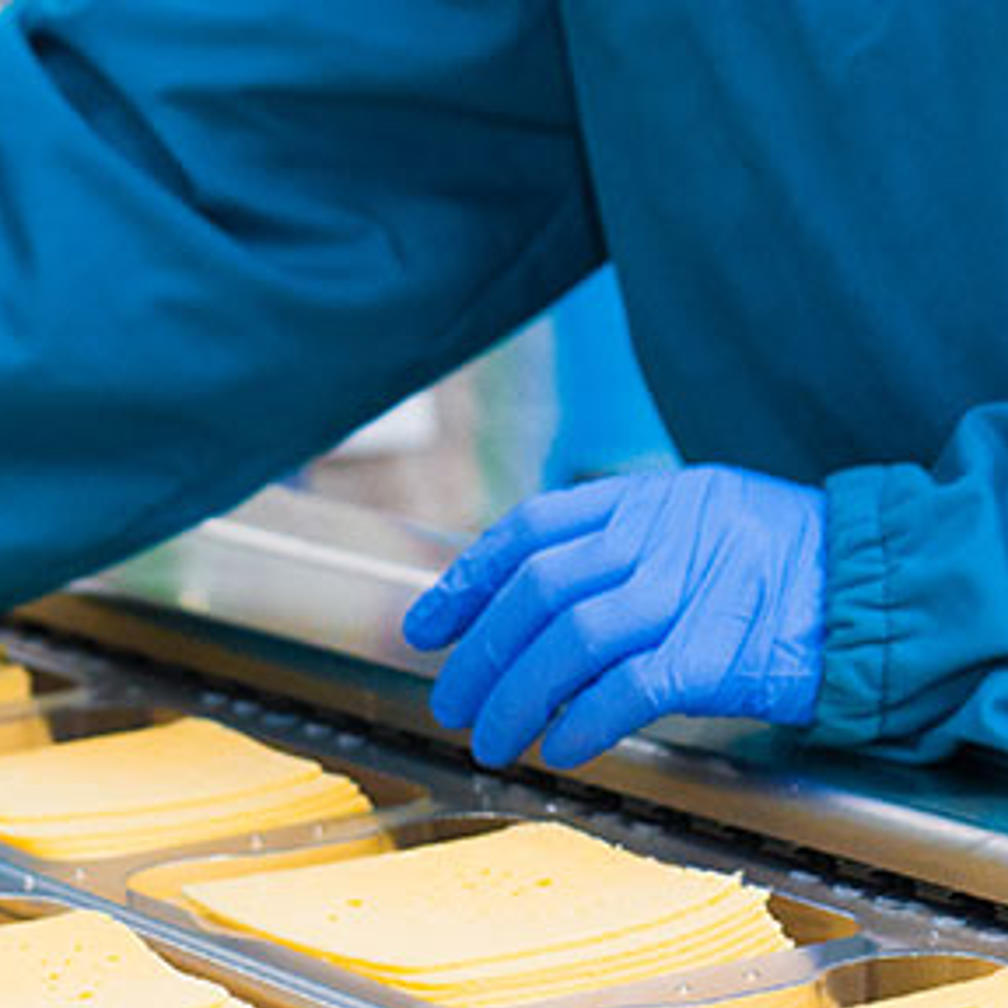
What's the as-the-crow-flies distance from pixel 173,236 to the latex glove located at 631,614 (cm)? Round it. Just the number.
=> 20
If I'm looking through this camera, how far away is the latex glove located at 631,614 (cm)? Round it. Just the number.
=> 111
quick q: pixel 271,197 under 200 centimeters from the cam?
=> yes
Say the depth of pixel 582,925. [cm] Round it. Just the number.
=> 103
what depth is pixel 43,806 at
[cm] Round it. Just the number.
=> 112
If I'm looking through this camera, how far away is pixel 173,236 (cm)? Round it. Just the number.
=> 124
